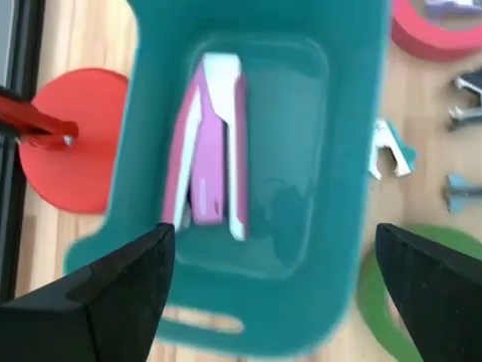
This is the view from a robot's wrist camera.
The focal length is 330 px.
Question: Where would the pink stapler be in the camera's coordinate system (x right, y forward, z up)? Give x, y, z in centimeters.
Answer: [-3.3, 28.6, 6.6]

